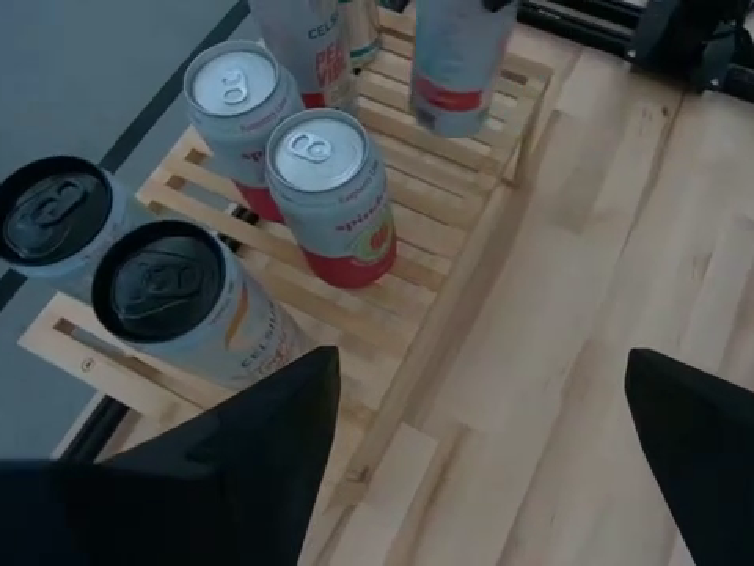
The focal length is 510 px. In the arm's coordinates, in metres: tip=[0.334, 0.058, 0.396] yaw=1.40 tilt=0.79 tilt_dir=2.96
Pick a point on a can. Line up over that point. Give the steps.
Can: pixel (324, 158)
Going straight down, the gripper lands at: (454, 491)
Gap right in the picture ≈ -0.073 m
Gap up in the picture ≈ 0.147 m
Picture right, in the arm's axes = (cos(yaw), sin(yaw)) = (cos(1.40), sin(1.40)) = (0.170, 0.985)
Picture up, in the arm's axes = (-sin(yaw), cos(yaw)) = (-0.985, 0.170)
Move = gap right × picture right + gap up × picture up = -0.073 × (0.170, 0.985) + 0.147 × (-0.985, 0.170) = (-0.157, -0.047) m
Target = tip + move = (0.334, 0.058) + (-0.157, -0.047) = (0.177, 0.011) m
Length of the move = √((-0.157)² + (-0.047)²) = 0.164 m
Lined up before the move (within 0.02 m)? 0.164 ≥ 0.02, so no
